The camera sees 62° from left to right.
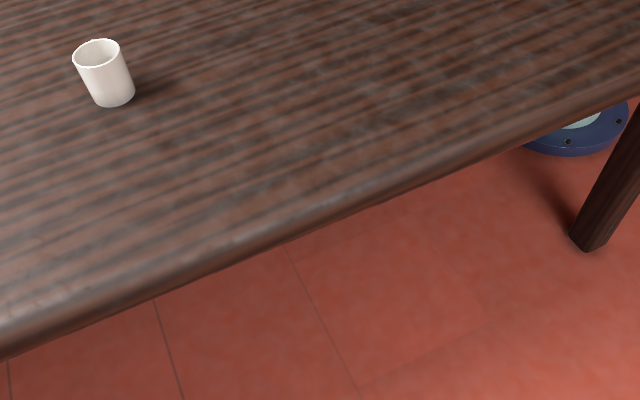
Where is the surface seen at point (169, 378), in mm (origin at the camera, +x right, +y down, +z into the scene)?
(-405, 481, 1448)

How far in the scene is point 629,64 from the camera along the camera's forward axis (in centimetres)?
98.3

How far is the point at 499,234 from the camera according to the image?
5.481ft

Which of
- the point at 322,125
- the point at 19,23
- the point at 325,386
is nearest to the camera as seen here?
the point at 322,125

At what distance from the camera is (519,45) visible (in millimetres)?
1033

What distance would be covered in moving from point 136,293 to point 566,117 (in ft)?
2.541

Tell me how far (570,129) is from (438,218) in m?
0.593

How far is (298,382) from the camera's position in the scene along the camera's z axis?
1.422 meters

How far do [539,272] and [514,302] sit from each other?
133 mm

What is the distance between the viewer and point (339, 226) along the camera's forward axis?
5.650 ft

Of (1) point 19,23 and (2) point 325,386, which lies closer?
(1) point 19,23

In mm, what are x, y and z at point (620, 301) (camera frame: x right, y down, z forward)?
(845, 286, 1513)

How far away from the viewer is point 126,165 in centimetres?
89.6

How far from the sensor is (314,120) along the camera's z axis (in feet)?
3.076

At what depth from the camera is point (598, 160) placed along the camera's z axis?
6.006 ft

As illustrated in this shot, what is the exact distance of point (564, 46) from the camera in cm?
102.4

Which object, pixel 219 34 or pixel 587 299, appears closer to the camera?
pixel 219 34

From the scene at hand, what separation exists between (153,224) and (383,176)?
1.199ft

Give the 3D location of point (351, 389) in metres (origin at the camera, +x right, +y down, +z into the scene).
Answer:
(0.082, 0.495, 1.404)

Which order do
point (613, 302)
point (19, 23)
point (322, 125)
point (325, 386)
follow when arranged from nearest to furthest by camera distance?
point (322, 125), point (19, 23), point (325, 386), point (613, 302)

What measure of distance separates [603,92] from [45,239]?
96.6 cm

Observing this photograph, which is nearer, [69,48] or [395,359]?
[69,48]

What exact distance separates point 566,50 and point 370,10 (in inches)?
15.55
